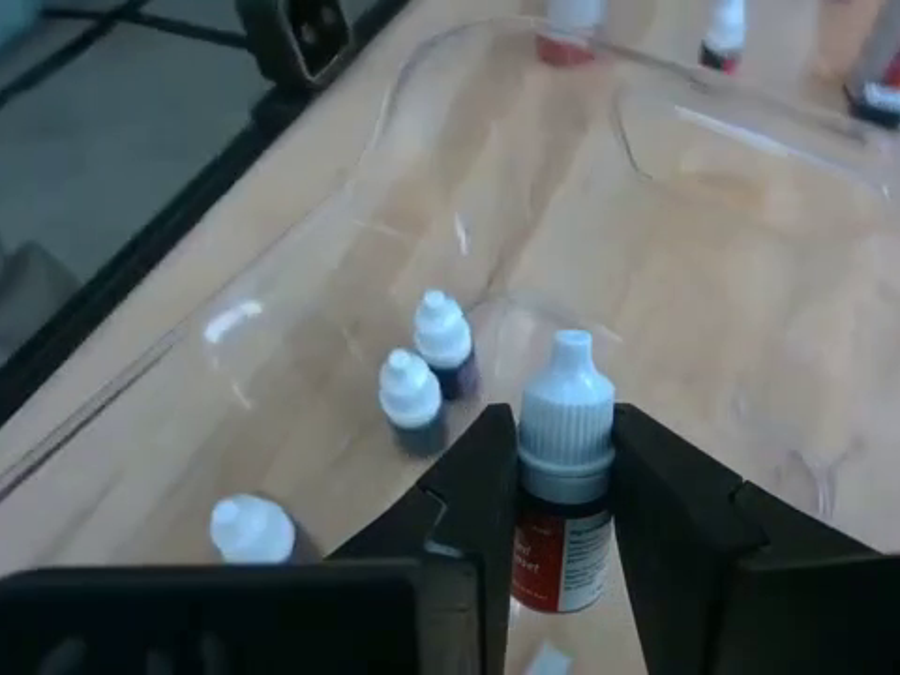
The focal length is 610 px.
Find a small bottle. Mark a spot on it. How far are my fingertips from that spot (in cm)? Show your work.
Where the fingertips would meet: at (573, 439), depth ~ 10.9 cm
Small bottle: at (411, 396), depth ~ 17.7 cm
Forward = object depth - fingertip depth = 17.7 - 10.9 = 6.8 cm
Right of the fingertips ~ -4.0 cm
Down from the fingertips ~ -0.1 cm
Straight-line distance = sqrt(forward**2 + right**2 + down**2) = sqrt(6.8**2 + (-4.0)**2 + (-0.1)**2) = 7.9 cm
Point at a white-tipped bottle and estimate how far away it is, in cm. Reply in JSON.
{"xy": [565, 422], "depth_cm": 9.2}
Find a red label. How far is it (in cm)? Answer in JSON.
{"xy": [540, 527], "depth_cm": 9.8}
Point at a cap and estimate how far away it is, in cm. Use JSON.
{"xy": [252, 531], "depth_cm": 14.8}
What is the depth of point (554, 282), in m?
0.250
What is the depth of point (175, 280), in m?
0.254
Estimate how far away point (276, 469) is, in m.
0.207
